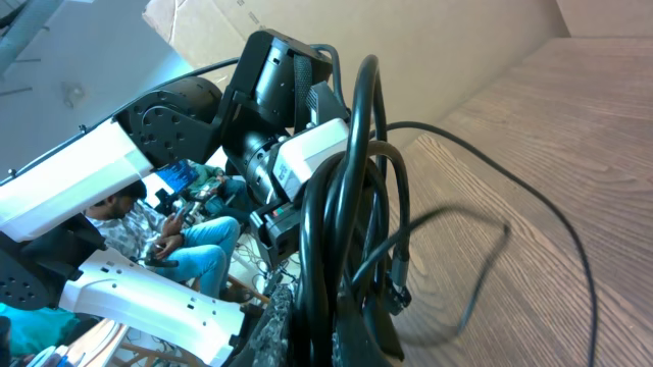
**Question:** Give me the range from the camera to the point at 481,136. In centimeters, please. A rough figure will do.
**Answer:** In camera coordinates, the point at 481,136 has a depth of 70 cm.

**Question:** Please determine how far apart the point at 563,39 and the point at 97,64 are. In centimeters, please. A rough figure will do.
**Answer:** The segment joining the point at 563,39 and the point at 97,64 has a length of 345 cm.

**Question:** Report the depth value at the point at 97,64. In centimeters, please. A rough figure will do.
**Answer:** The distance from the camera to the point at 97,64 is 293 cm.

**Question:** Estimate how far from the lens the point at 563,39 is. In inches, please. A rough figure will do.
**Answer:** From the viewpoint of this photo, the point at 563,39 is 31 in away.

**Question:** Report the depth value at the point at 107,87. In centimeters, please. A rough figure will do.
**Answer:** Seen from the camera, the point at 107,87 lies at a depth of 301 cm.

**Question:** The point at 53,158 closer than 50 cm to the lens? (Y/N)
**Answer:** Y

